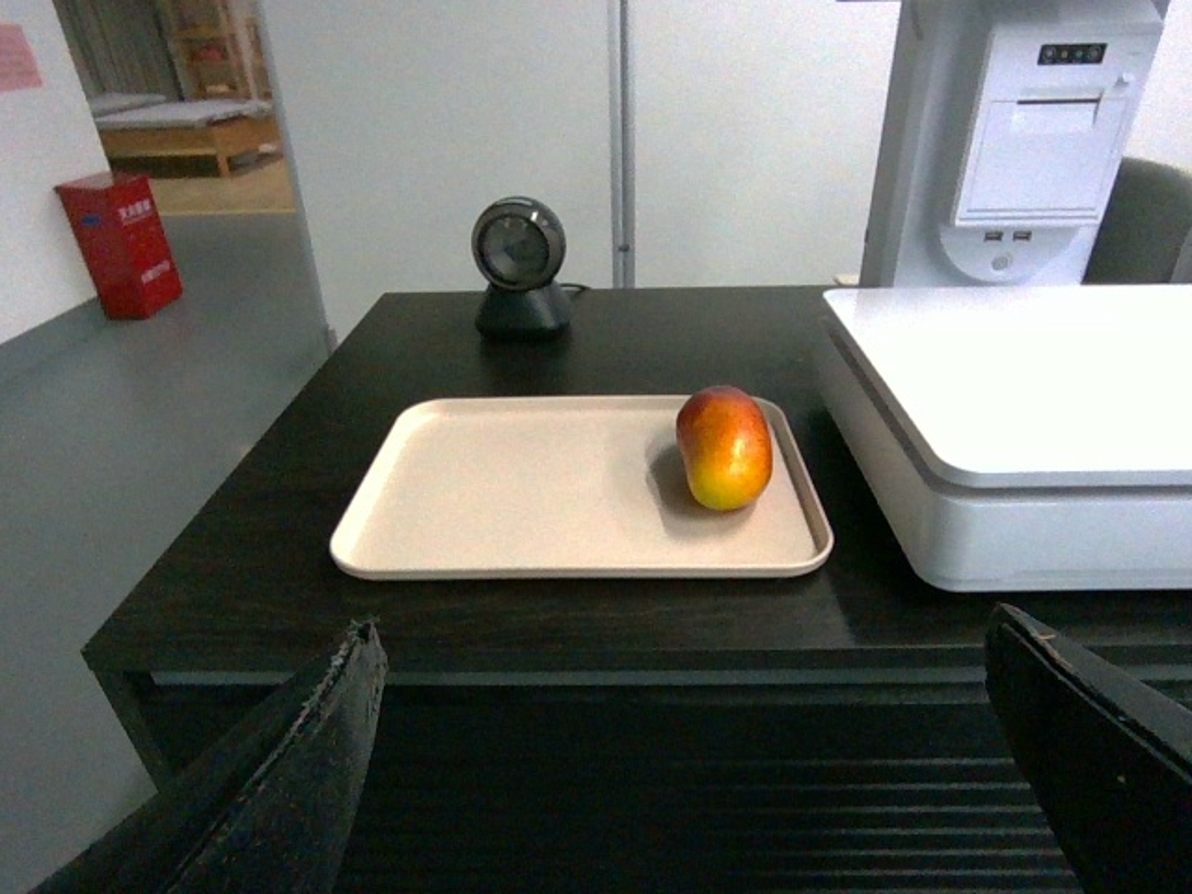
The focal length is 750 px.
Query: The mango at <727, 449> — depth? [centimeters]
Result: Roughly 46.3 cm from the viewpoint.
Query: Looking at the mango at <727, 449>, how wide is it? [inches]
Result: 2.3 in or so.
